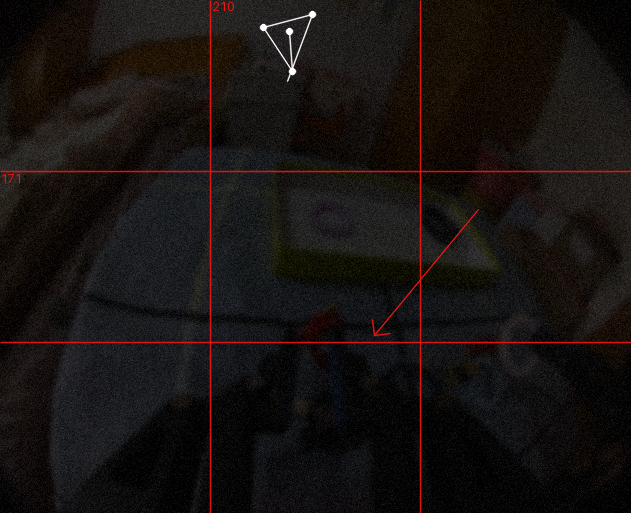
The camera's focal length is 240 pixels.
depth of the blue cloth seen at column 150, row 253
Approximately 172 mm
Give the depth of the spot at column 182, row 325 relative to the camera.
Approximately 143 mm
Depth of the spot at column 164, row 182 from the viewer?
Approximately 239 mm
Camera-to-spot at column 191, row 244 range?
Approximately 190 mm
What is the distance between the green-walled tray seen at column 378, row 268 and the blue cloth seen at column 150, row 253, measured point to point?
Approximately 193 mm
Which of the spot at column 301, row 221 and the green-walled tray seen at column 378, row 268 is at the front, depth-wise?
The green-walled tray seen at column 378, row 268
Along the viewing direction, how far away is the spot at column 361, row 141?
Approximately 1612 mm
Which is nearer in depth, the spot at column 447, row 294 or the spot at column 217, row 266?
The spot at column 217, row 266
